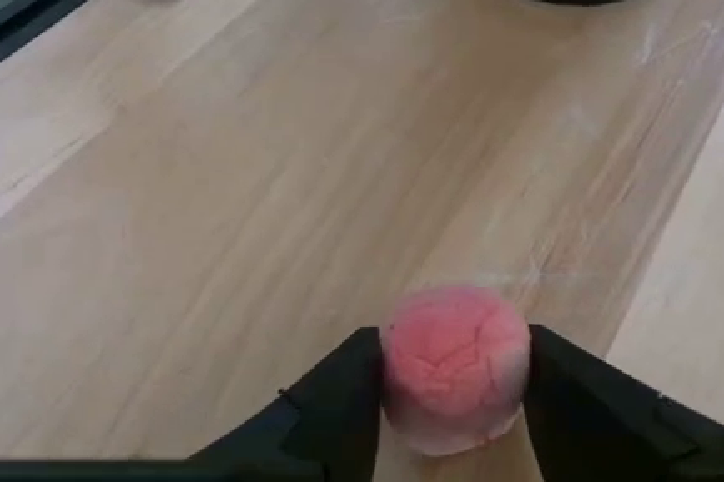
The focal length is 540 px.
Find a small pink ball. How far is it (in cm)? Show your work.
Pixel: (456, 329)
Edges: (453, 288), (461, 451)
Size in the image = √((461 − 453)² + (451 − 288)²) = 163 px
Actual size ≈ 3.0 cm
Distance = focal length × actual size / size in the image = 540 × 3.0 / 163 = 9.9 cm
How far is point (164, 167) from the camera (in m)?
0.139
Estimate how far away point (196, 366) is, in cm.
11.5
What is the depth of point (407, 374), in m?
0.092
